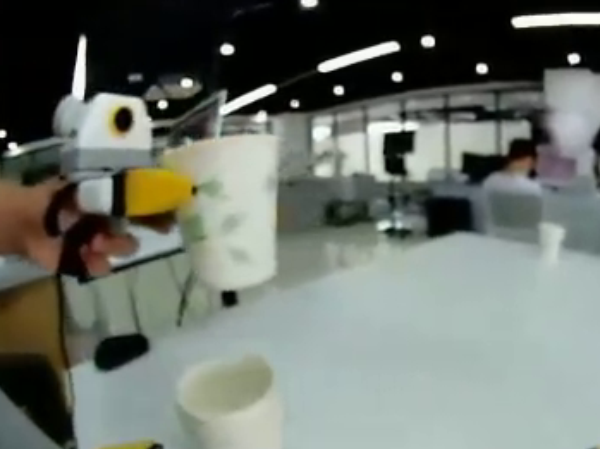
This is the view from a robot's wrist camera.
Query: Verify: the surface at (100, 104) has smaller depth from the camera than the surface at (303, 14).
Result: yes
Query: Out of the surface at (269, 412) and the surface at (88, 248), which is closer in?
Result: The surface at (269, 412) sits closer.
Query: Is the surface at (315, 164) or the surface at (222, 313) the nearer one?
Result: The surface at (222, 313), by the look of it.
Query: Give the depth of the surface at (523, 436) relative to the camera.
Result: Roughly 24.2 cm from the viewpoint.
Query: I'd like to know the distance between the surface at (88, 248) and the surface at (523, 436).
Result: Somewhere around 42.3 cm.
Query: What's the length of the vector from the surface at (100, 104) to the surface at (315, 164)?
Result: About 577.8 cm.
